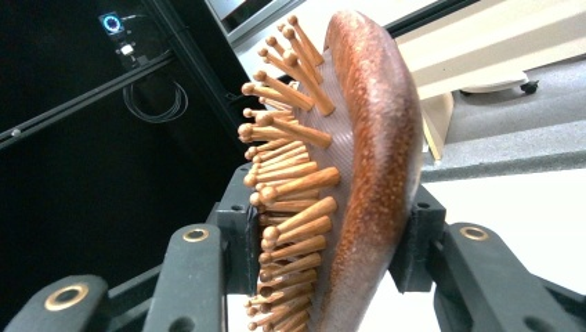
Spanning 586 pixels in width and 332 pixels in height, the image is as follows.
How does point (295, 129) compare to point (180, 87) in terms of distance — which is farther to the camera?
point (180, 87)

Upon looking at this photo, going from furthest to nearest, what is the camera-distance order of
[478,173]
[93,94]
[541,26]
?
[478,173]
[93,94]
[541,26]

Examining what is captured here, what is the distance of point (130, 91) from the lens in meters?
1.238

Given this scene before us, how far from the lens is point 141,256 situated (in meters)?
1.229

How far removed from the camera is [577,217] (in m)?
0.248

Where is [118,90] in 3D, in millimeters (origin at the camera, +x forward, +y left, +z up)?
(1186, 691, 298)

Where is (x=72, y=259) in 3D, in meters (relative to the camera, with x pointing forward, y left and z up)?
(1.061, 0.782, -0.333)

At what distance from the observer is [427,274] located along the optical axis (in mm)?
90

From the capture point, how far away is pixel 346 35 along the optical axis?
0.269ft

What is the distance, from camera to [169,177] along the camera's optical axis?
1.328 m

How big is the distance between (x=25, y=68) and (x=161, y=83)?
0.461m

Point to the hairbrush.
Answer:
(346, 172)

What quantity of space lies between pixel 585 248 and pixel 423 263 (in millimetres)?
223

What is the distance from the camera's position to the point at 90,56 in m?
1.142

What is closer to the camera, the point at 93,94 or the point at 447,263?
the point at 447,263

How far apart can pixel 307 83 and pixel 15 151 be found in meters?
1.245

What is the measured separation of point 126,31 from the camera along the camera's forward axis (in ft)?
3.971

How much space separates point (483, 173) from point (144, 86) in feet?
4.772
